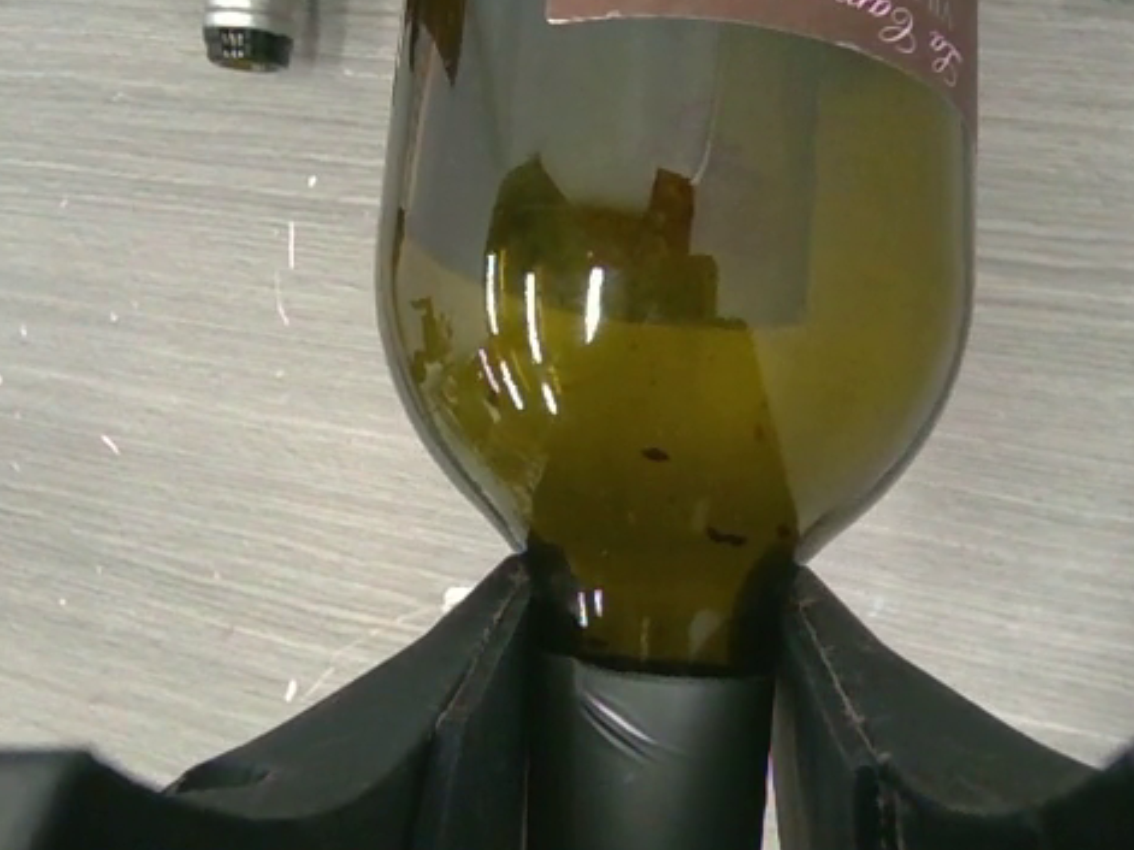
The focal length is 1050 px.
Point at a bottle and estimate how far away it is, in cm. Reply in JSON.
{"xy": [675, 280], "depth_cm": 10.5}
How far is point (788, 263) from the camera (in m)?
0.107
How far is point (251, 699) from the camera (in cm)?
40.6
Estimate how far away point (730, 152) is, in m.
0.104
